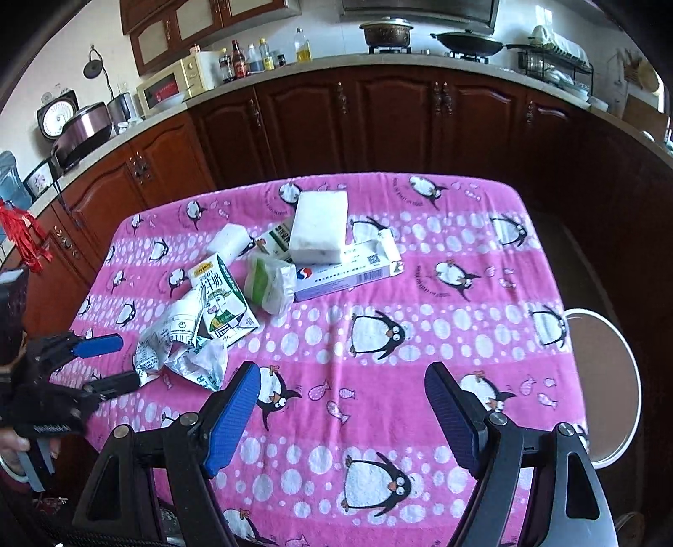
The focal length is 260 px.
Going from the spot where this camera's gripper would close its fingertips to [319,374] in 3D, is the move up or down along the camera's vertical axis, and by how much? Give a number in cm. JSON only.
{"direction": "down", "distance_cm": 3.1}

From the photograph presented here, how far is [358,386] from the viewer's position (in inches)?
8.47

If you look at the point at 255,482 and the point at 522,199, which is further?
the point at 522,199

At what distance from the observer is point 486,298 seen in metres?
0.249

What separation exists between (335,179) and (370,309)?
0.703 ft

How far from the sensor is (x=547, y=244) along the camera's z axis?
1016 millimetres

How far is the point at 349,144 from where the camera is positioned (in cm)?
104.5

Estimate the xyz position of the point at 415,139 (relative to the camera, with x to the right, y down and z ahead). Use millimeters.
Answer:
(343, -712, 968)

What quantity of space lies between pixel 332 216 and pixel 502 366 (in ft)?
0.769

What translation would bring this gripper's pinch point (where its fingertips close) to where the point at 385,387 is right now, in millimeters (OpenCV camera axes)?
(38, 40, 82)

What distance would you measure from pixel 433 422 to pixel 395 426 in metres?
0.031

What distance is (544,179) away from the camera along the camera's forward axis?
92.7 cm

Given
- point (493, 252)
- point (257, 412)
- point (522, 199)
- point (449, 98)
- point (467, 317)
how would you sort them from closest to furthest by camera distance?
point (257, 412), point (467, 317), point (493, 252), point (449, 98), point (522, 199)

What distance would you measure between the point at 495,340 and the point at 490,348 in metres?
0.011

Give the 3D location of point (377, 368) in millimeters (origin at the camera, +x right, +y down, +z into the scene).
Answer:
(34, 62, 223)

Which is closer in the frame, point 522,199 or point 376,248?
point 376,248

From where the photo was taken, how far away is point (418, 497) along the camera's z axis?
0.479 feet

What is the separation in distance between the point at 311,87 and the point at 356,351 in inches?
44.35

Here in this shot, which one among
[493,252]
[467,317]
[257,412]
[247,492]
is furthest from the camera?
[493,252]

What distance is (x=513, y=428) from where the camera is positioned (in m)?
0.061

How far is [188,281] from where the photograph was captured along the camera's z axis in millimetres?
335

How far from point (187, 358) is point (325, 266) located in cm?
17.4

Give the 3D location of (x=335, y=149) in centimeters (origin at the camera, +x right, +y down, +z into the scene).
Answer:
(-1.5, -69.6, 107.1)

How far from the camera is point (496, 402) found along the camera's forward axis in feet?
0.595

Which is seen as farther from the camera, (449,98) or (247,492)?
(449,98)

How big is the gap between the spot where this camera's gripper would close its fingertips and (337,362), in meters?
0.104

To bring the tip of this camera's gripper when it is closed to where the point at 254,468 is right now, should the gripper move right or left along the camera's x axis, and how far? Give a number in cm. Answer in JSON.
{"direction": "left", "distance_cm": 7.2}
